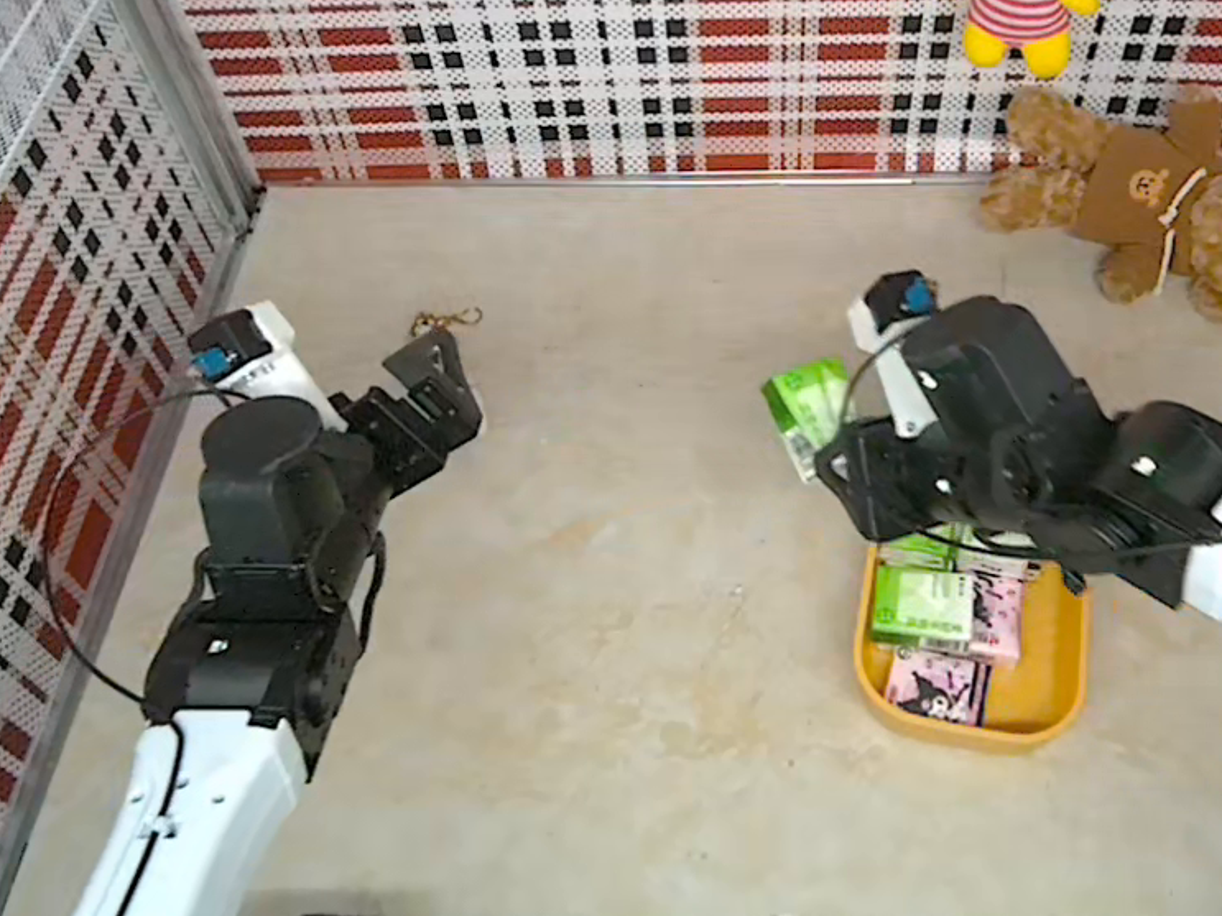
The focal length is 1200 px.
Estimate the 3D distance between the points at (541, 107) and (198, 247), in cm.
37.3
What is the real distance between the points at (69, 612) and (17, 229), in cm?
31.5
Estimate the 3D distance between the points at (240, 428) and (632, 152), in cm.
73.3
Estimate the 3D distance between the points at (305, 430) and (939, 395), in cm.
31.2
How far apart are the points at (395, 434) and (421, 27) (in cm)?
56.9
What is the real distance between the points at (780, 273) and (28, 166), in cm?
63.8
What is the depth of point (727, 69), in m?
1.194
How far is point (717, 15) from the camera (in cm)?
113.6
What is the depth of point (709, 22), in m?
1.142
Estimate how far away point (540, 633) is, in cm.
92.8
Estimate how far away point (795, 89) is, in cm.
121.2
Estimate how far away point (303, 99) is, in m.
1.205
